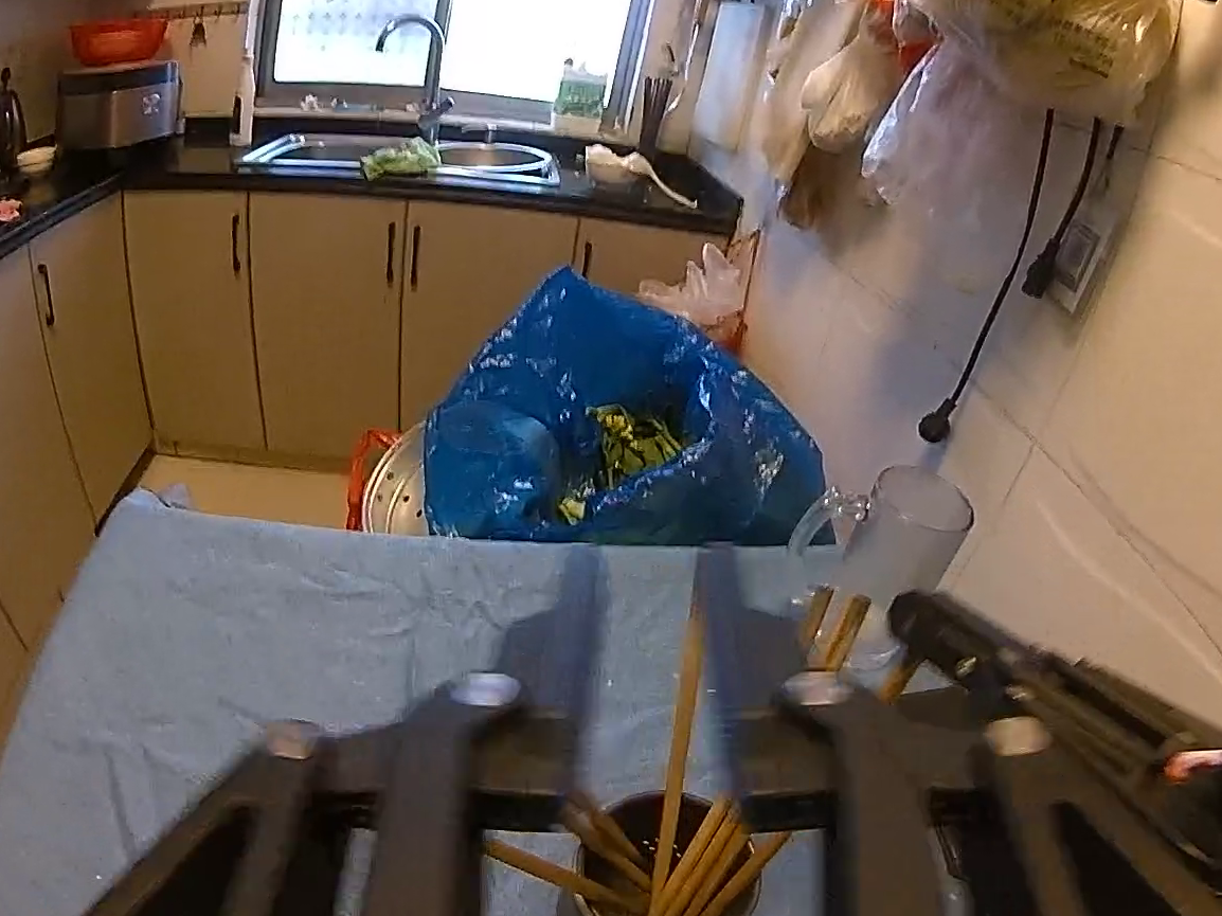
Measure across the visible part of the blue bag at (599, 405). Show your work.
Physical span ≈ 40.9 cm
Edge pixels: (441, 401), (788, 411)
Span in the image = √((788 − 441)² + (411 − 401)²) = 347 px
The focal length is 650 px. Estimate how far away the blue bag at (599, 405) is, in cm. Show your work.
Distance from the camera = focal length × physical span / span in the image = 650 × 40.9 / 347 = 76.6 cm
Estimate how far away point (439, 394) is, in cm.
145.3
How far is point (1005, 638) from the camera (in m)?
0.169
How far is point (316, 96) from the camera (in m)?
1.591
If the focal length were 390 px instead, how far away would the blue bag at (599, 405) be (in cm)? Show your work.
Distance from the camera = focal length × physical span / span in the image = 390 × 40.9 / 347 = 46.0 cm
